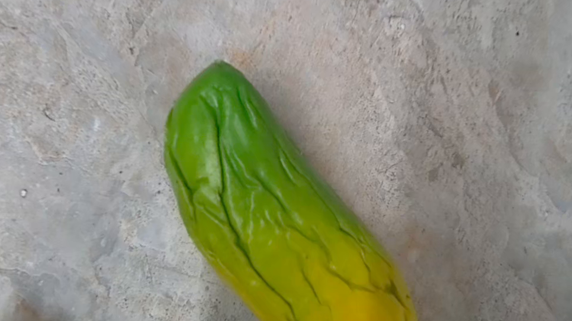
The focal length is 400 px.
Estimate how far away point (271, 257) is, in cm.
11.9
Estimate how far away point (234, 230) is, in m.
0.118
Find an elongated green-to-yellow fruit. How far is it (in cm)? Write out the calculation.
Position in the image: (288, 246)
Opposite edges: (233, 288), (341, 202)
Size in the image = √((341 - 233)² + (288 - 202)²) = 138 px
True size ≈ 4.1 cm
Distance = focal length · true size / size in the image = 400 · 4.1 / 138 = 11.9 cm
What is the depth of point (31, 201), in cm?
14.0
